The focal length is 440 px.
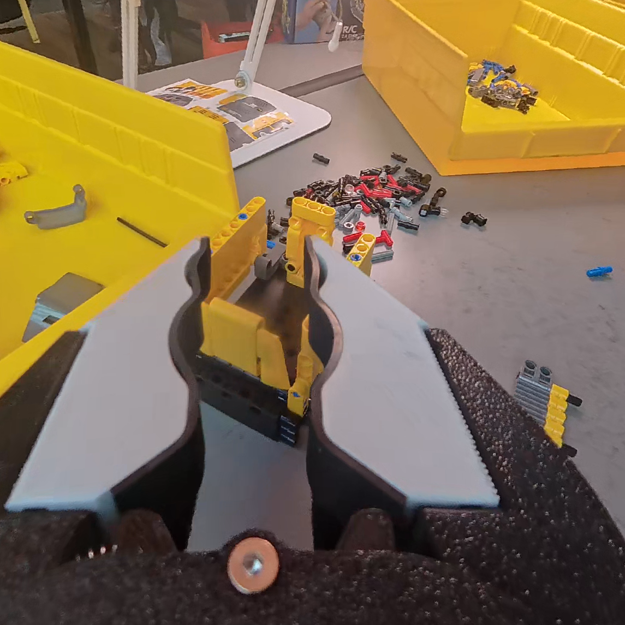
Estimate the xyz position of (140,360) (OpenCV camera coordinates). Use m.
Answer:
(-0.035, 0.009, 0.084)

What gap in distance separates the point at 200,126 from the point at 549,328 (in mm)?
244

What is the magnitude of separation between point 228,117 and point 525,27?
0.399 metres

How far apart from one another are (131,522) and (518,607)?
0.047m

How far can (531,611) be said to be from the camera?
5.7 centimetres

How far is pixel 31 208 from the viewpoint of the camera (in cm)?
32.2

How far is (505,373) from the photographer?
0.266 metres

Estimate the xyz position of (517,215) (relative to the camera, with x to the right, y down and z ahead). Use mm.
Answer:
(163, -81, 375)

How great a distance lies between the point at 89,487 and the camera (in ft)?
0.205

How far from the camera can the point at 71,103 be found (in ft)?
0.935

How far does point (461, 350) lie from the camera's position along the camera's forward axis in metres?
0.095

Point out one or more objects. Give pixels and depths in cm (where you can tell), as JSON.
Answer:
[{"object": "yellow-and-black brick model", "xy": [254, 352], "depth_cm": 19.2}, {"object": "grey bench", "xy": [591, 471]}, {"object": "small grey-and-yellow sub-assembly", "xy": [546, 398], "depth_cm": 25.0}]

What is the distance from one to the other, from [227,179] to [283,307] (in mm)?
80

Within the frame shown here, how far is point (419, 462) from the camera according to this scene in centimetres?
7.2

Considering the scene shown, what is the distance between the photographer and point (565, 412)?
0.828ft
